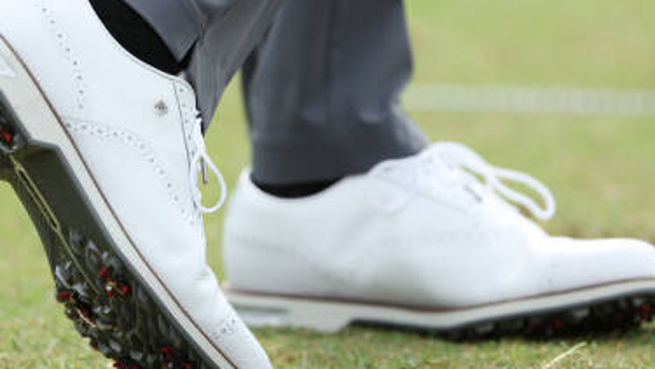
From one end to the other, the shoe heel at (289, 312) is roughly 8 centimetres.
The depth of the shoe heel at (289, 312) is 119 centimetres.
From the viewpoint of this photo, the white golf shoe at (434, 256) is 115 centimetres away.
